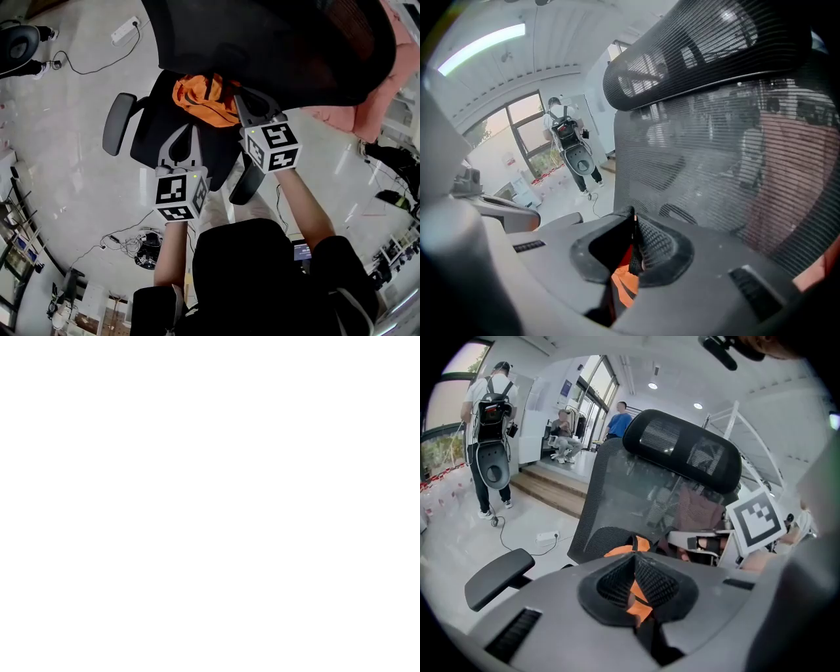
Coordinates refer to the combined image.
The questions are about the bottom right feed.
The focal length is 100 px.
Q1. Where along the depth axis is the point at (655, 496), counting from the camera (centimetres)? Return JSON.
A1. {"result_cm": 30.6}

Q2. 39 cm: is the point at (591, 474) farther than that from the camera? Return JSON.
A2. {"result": false}

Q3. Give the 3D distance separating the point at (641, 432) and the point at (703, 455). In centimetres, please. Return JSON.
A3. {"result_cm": 18.9}

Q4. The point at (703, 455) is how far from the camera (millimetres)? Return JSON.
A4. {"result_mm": 230}

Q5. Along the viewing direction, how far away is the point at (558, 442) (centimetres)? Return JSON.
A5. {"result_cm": 158.6}

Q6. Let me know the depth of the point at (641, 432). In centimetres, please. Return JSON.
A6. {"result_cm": 23.5}

